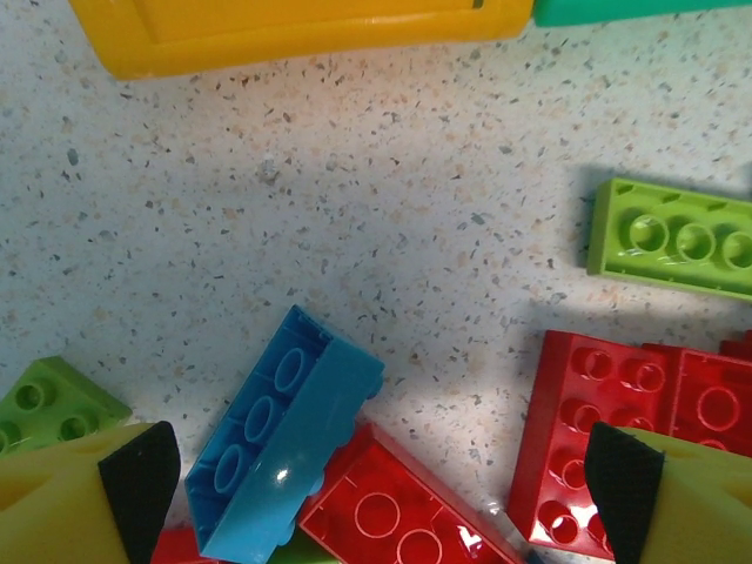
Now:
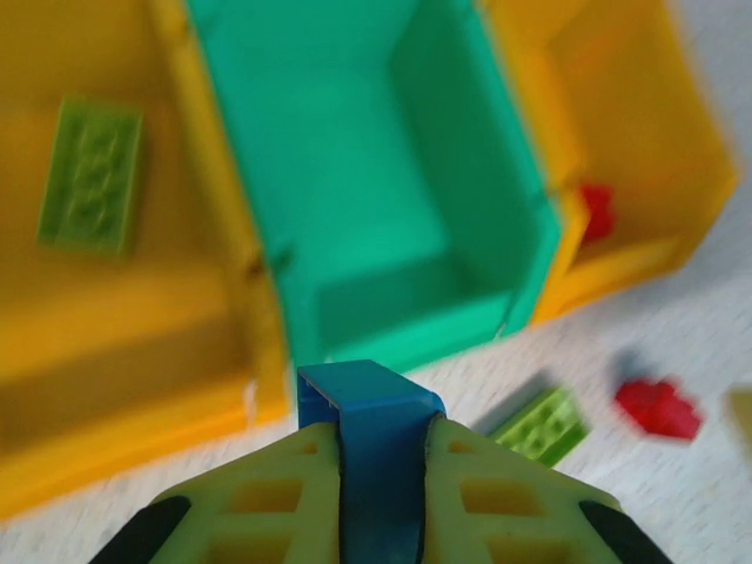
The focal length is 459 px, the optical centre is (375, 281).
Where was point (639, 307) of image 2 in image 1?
out of view
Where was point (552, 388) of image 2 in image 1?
out of view
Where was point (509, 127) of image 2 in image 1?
out of view
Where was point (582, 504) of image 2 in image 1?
on the gripper
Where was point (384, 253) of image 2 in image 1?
out of view
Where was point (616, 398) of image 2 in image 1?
out of view
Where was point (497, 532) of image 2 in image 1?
on the gripper
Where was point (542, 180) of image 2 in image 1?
out of view
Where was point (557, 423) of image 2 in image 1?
out of view
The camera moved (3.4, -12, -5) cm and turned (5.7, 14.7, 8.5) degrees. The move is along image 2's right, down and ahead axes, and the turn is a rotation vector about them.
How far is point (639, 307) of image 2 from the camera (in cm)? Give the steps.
In image 1: out of view, so can't triangulate
Depth ≈ 29.6 cm
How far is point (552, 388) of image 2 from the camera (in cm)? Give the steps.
In image 1: out of view, so can't triangulate
Depth ≈ 25.7 cm
